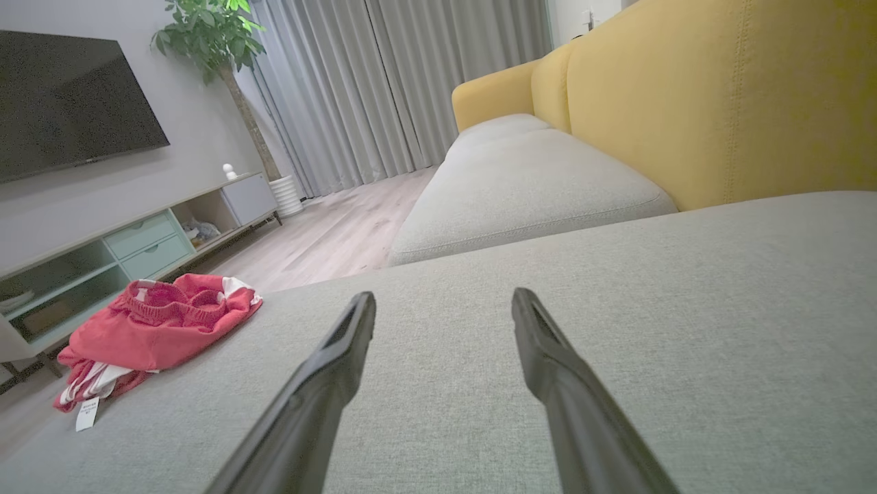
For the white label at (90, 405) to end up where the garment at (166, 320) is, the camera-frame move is 0.062 metres to the right, 0.094 metres up and 0.042 metres forward.
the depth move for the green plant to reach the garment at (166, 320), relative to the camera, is closer
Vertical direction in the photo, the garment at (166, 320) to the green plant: up.
